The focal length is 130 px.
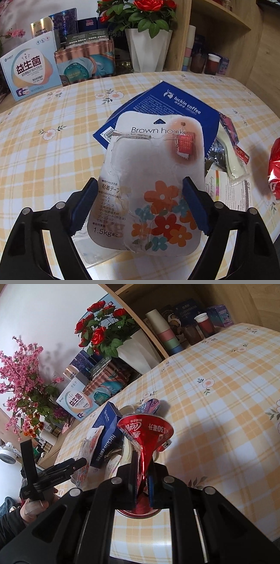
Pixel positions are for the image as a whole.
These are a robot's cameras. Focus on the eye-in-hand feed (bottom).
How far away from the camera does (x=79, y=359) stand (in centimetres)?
67.6

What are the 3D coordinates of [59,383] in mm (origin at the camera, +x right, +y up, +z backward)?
(-713, 351, -978)

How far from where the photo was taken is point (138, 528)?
0.153m

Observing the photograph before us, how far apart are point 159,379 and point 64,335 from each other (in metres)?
0.837

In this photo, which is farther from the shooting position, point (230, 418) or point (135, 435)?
point (230, 418)

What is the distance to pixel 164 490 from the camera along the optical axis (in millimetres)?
72

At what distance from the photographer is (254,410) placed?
0.146 m

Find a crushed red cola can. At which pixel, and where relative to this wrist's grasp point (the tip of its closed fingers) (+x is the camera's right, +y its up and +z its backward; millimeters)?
(145, 433), offset (2, 28, 30)

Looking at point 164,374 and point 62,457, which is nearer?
point 164,374

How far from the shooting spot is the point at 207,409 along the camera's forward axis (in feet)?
0.699

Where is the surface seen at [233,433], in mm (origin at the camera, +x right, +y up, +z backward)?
(134, -14, -155)

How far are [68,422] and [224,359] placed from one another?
1.199 meters

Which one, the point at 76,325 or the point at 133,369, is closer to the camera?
the point at 76,325

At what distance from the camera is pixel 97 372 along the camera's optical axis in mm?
696

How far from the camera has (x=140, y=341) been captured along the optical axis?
0.464m

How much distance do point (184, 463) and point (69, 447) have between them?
596 millimetres

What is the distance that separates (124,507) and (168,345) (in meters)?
0.568

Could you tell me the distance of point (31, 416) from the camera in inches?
34.94
